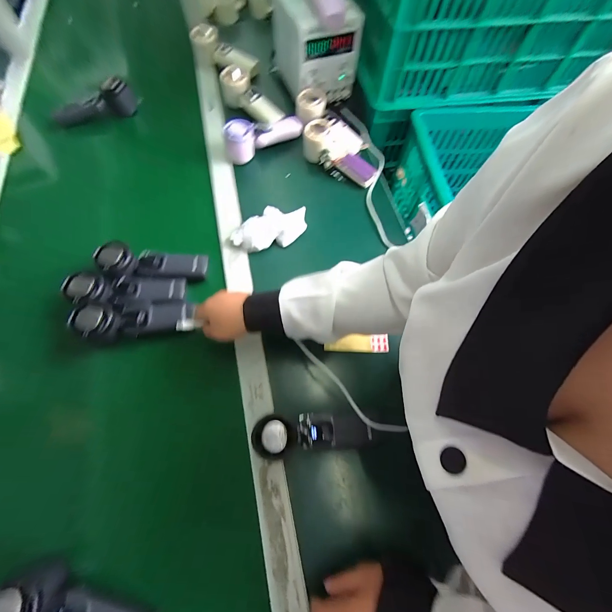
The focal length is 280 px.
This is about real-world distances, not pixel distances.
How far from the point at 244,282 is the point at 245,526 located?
0.374 meters

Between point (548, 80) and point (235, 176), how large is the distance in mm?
681

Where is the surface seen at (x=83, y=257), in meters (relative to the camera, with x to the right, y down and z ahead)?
(-0.526, -0.114, 0.672)

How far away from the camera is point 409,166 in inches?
25.14

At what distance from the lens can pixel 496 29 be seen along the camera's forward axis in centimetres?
49.7

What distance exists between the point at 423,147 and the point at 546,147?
1.740ft

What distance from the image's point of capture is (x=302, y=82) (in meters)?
0.587

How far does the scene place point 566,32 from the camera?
521 millimetres

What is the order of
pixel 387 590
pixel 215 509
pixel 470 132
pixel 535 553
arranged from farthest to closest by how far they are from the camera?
1. pixel 470 132
2. pixel 215 509
3. pixel 387 590
4. pixel 535 553

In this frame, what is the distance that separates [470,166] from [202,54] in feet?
2.342

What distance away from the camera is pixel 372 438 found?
368 millimetres

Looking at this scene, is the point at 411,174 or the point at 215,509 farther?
the point at 411,174

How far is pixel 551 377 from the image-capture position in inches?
6.55

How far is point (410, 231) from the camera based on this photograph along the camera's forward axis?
673 millimetres

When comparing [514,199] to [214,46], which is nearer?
[514,199]

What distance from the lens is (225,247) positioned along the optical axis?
1.660 ft

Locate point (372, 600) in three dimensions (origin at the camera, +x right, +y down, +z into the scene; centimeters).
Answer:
(6.5, 28.6, 27.7)

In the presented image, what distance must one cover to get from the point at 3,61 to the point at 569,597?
1.257m

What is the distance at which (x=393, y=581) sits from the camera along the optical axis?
1.081 ft

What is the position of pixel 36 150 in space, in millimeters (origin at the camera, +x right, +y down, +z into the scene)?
(-645, -372, 682)

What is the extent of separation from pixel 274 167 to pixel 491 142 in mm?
516

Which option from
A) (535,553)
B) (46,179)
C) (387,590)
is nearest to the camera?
(535,553)

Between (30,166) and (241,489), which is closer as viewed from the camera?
(241,489)
